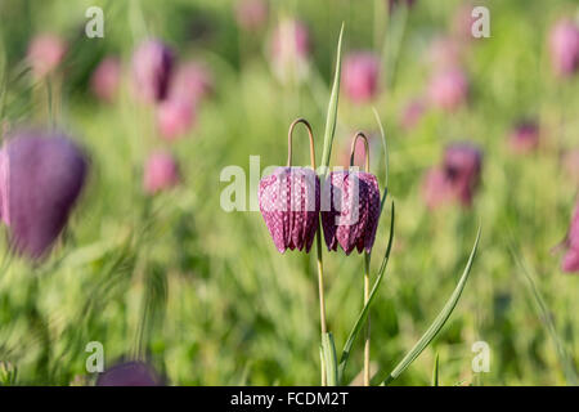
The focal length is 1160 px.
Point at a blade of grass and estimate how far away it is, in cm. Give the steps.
Location: (367, 305)
Opposite edges: (340, 381), (393, 202)
Apparent span = √((393 - 340)² + (381 - 202)²) = 187 px
Actual span ≈ 8.2 cm
Depth = focal length · actual span / apparent span = 1160 · 8.2 / 187 = 50.9 cm
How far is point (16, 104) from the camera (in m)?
0.534
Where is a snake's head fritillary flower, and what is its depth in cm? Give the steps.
Location: (292, 201)
Opposite edges: (288, 247), (297, 119)
Apparent span = √((297 - 288)² + (247 - 119)²) = 128 px
Actual span ≈ 5.9 cm
Depth = focal length · actual span / apparent span = 1160 · 5.9 / 128 = 53.5 cm
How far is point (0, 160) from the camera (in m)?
0.492
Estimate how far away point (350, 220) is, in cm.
52.5
